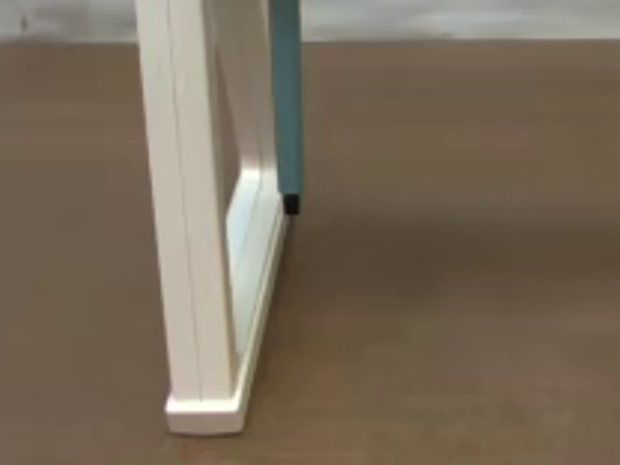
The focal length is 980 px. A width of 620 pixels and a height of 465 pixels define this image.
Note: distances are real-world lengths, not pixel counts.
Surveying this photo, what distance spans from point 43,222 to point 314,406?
0.183 m

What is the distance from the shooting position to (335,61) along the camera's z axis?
1.963 ft

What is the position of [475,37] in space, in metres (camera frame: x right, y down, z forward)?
(0.108, -0.126, 0.616)

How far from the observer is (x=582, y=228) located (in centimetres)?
43.2

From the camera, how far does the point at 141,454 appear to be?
13.49 inches

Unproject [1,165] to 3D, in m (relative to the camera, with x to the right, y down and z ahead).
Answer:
(-0.155, -0.035, 0.520)

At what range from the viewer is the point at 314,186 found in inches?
18.91

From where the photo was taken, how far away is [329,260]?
426 millimetres

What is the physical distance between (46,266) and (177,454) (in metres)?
0.135

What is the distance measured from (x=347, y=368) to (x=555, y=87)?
257 millimetres

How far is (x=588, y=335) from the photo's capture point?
1.212 feet

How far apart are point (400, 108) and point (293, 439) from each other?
0.249 m

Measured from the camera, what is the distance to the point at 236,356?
349 millimetres

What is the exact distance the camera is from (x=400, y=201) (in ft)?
1.513

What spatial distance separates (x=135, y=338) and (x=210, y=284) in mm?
80

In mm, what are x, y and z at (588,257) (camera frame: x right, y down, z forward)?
(121, 11, 412)

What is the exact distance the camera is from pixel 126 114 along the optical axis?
0.558 m

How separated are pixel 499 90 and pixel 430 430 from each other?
0.270m
